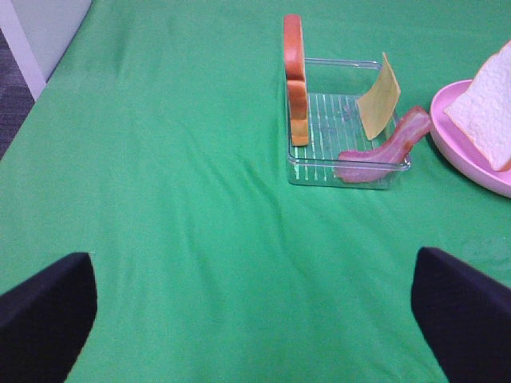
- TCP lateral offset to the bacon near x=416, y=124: 18cm to the right
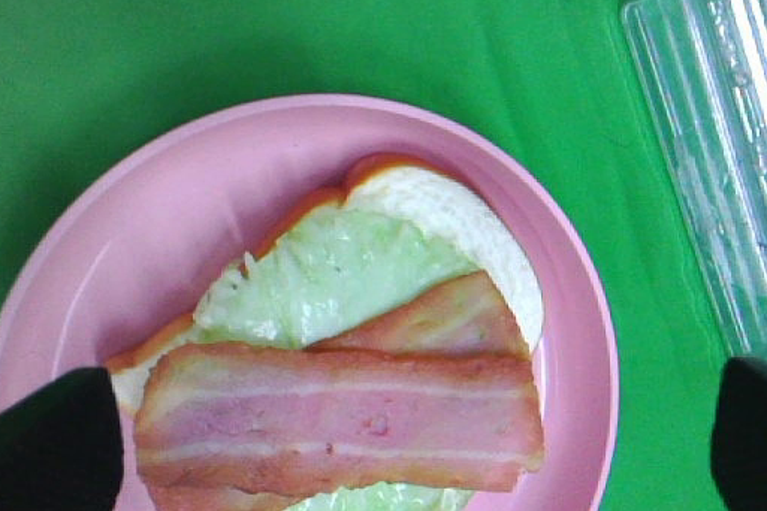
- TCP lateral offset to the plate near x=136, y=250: 9cm to the left
